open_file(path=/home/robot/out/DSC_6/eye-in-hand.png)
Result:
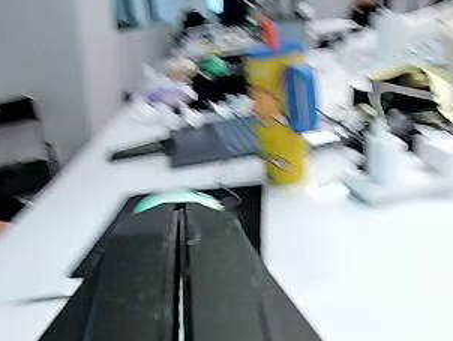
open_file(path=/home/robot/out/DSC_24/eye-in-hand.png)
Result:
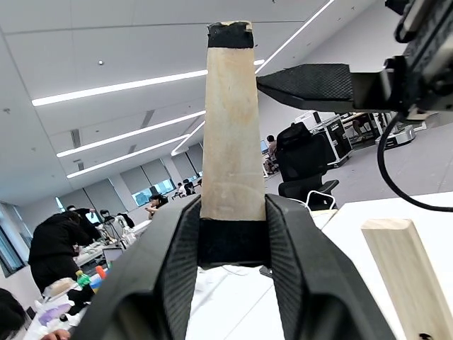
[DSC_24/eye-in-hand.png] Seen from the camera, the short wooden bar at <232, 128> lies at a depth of 4.1 in.
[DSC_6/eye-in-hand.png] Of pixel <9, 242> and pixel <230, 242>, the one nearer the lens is pixel <230, 242>.
